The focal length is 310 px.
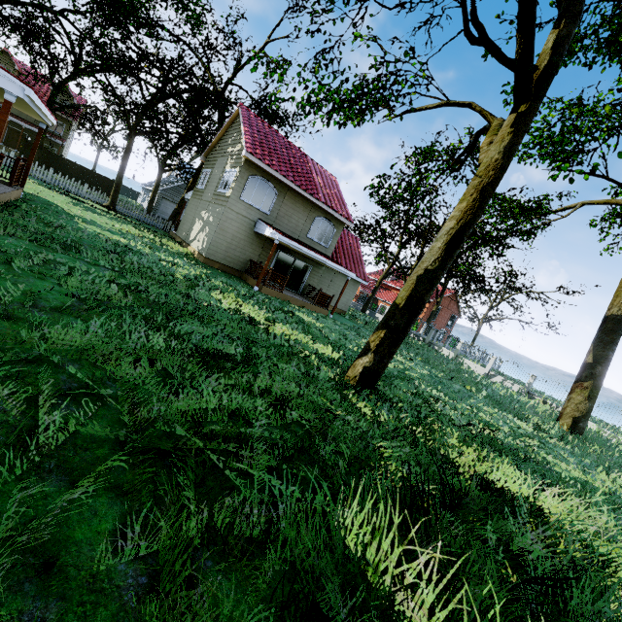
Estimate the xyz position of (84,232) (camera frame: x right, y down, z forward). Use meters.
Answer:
(-7.83, -2.70, 10.73)

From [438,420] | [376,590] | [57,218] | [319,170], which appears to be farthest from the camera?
[319,170]

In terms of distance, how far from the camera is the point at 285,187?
18406mm

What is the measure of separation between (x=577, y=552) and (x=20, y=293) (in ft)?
28.3

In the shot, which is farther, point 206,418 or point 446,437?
point 446,437

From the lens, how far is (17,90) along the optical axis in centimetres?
705

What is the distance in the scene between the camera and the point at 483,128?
10789 mm

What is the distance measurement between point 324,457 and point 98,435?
2397 millimetres

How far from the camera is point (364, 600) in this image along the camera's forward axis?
2387 millimetres

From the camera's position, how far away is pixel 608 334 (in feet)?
52.5

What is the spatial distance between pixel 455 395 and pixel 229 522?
12.9m

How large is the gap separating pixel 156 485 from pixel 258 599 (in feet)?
3.73

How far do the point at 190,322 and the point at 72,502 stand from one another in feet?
14.9

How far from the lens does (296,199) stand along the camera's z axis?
19078 millimetres

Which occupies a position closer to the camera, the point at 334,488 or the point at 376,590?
the point at 376,590

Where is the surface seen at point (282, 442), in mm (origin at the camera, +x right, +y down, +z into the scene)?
(-355, 1628, 3846)

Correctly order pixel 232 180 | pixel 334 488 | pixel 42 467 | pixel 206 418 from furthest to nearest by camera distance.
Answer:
1. pixel 232 180
2. pixel 206 418
3. pixel 334 488
4. pixel 42 467

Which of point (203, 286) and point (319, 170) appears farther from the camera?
point (319, 170)

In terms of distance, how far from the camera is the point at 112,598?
1.72 m

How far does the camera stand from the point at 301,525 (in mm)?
2805

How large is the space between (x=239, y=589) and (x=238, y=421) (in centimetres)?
199

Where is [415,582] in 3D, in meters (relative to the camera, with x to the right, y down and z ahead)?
(0.86, 2.24, 2.56)

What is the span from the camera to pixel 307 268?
69.9 feet
